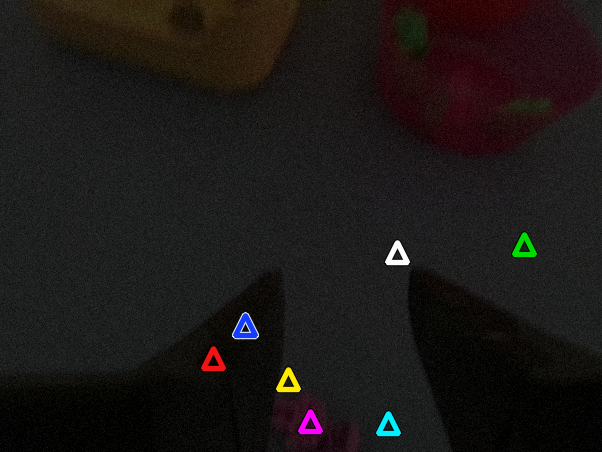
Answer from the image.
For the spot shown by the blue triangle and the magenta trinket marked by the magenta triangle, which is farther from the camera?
the magenta trinket marked by the magenta triangle
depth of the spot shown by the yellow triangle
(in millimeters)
159 mm
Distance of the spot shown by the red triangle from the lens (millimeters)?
63 mm
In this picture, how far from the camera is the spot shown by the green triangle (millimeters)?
202 mm
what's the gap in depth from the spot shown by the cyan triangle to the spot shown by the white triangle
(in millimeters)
37 mm
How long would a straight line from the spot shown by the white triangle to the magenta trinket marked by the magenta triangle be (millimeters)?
85 mm
